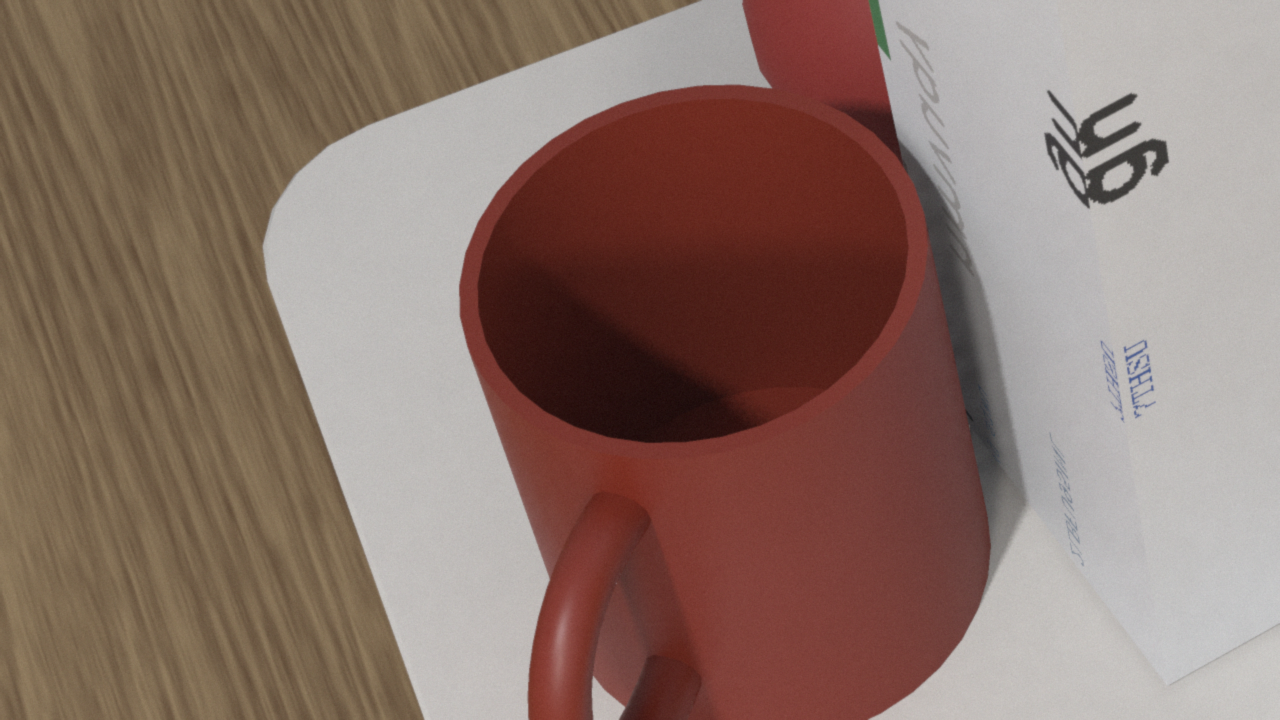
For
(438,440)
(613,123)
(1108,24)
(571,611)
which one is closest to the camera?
(1108,24)

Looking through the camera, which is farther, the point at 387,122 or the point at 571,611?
the point at 387,122

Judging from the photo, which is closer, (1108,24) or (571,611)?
(1108,24)

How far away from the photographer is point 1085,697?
2.323 ft

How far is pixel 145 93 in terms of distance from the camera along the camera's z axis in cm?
126.9

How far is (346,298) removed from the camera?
0.789m

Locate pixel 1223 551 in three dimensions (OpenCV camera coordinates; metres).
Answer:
(0.093, 0.030, 0.686)

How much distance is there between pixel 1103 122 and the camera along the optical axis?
59.7 cm

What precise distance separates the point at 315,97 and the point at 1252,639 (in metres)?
0.593

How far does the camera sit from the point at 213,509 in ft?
3.839

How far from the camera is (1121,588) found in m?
0.702

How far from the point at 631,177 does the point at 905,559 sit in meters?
0.077

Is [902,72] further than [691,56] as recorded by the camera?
No

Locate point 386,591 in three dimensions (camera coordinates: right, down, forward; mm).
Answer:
(-44, 40, 747)

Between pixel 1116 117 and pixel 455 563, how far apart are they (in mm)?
193

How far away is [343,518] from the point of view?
116.0cm

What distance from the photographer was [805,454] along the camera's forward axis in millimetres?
655

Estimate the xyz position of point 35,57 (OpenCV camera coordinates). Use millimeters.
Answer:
(-180, -90, 1286)

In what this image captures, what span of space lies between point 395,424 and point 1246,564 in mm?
162

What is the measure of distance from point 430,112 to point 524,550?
0.346 ft

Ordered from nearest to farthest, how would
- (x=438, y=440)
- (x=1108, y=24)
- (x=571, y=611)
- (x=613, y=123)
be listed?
(x=1108, y=24)
(x=571, y=611)
(x=613, y=123)
(x=438, y=440)

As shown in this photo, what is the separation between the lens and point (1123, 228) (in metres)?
0.615
